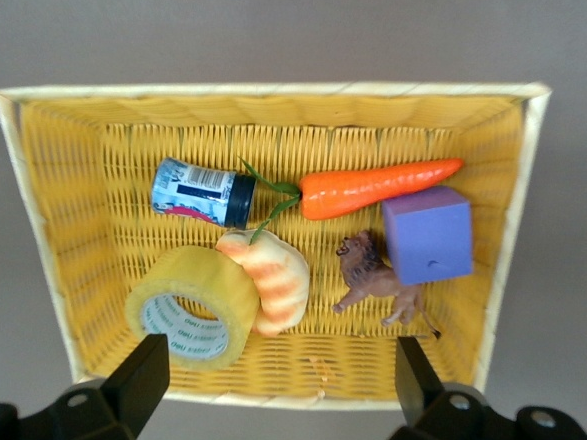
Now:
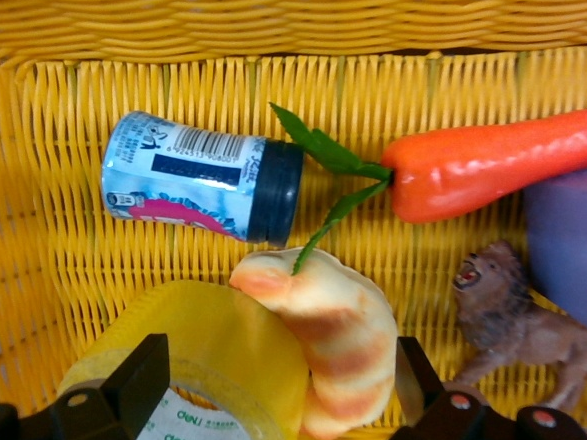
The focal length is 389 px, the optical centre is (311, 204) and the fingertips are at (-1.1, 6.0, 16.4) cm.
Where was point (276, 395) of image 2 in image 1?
[238, 305]
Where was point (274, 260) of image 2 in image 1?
[240, 236]
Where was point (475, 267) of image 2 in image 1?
[345, 244]
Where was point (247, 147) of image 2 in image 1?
[224, 180]
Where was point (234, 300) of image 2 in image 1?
[217, 257]
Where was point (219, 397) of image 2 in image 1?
[209, 303]
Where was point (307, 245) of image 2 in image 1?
[259, 228]
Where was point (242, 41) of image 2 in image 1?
[223, 119]
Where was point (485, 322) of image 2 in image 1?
[352, 273]
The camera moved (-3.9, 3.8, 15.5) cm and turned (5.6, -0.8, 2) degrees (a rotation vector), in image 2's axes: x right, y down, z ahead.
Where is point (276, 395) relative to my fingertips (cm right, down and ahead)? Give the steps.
In image 1: (238, 305)
Lens distortion: small
Without the rotation = (238, 305) rotated by (-5.6, 0.8, -2) degrees = (246, 349)
Parallax in y = 349 − 395 = -46 px
Pixels from centre = 349 − 204 = 145 px
Depth = (focal length × move down − pixels from centre × move ahead) / parallax = (389 × 3.8 − 145 × 15.5) / (-46) = (1478.2 − 2247.5) / (-46) = -769.3 / (-46) = 16.7 cm
Right of the camera = (x − centre x) × depth / focal length = (276 − 311) × 16.7 / 389 = -1.5 cm
Down from the camera = (y − centre y) × depth / focal length = (395 − 204) × 16.7 / 389 = 8.2 cm
Offset = (right, down, depth) − fingertips = (-1.5, 8.2, 16.7) − (-1.1, 6.0, 16.4) = (-0.4, 2.2, 0.3) cm
Is that point where the fingertips would close? no
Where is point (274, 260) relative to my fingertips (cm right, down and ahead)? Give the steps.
In image 1: (240, 236)
Lens distortion: small
Without the rotation = (240, 236) rotated by (-5.6, 0.8, -2) degrees = (247, 277)
Parallax in x = 247 − 274 = -27 px
Pixels from centre = 247 − 311 = -64 px
Depth = (focal length × move right − pixels from centre × move ahead) / parallax = (389 × (-3.9) − (-64) × 15.5) / (-27) = (-1517.1 − (-992)) / (-27) = -525.1 / (-27) = 19.4 cm
Right of the camera = (x − centre x) × depth / focal length = (274 − 311) × 19.4 / 389 = -1.8 cm
Down from the camera = (y − centre y) × depth / focal length = (260 − 204) × 19.4 / 389 = 2.8 cm
Offset = (right, down, depth) − fingertips = (-1.8, 2.8, 19.4) − (-1.1, 6.0, 16.4) = (-0.7, -3.2, 3.0) cm
Is that point where the fingertips would close? no
